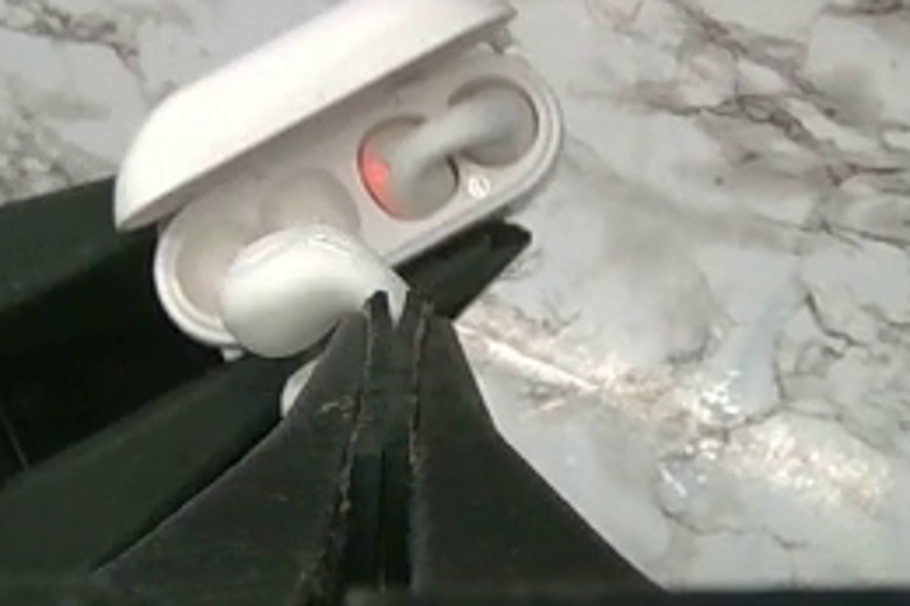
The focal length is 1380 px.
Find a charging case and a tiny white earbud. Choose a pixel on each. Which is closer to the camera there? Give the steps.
Charging case: at (250, 155), depth ≈ 19.7 cm
Tiny white earbud: at (302, 278), depth ≈ 15.1 cm
Comparison: 15.1 < 19.7
Answer: tiny white earbud
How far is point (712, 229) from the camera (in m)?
0.541
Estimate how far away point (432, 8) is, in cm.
19.6
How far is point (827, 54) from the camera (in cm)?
55.3
